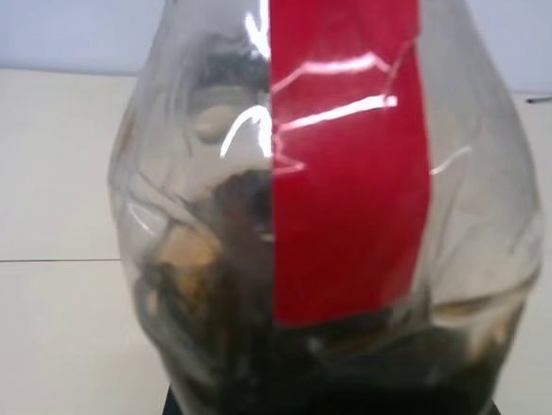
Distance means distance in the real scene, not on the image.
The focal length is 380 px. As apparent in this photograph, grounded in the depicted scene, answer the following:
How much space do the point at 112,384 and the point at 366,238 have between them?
0.13 m

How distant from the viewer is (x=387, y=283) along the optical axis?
0.390ft

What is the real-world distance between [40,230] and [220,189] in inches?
6.93

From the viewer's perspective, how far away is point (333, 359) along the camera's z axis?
0.09 metres

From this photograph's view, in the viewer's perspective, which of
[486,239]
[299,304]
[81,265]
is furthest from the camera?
[81,265]

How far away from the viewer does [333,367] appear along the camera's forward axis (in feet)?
0.30

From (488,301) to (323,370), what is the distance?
0.213 ft

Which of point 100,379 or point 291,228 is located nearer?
point 291,228

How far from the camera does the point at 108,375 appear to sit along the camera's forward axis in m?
0.17

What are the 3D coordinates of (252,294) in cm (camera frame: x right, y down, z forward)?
(-0.7, 2.5, 10.8)

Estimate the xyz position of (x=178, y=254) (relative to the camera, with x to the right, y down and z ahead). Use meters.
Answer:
(-0.031, 0.015, 0.121)

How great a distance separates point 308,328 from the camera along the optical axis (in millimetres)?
102

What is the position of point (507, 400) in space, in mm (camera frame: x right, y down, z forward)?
(106, 89, 170)

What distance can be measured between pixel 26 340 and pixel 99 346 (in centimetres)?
3.6

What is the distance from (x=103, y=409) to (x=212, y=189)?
10.4 cm

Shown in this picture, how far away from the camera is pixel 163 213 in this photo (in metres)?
0.14

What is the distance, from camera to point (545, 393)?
0.570ft

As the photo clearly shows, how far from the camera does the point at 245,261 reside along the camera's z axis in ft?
0.39

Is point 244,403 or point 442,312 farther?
point 442,312

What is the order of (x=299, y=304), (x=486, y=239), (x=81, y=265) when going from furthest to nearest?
1. (x=81, y=265)
2. (x=486, y=239)
3. (x=299, y=304)

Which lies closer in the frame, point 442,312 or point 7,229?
point 442,312

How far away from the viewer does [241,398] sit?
82 millimetres

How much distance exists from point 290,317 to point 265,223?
1.40 inches
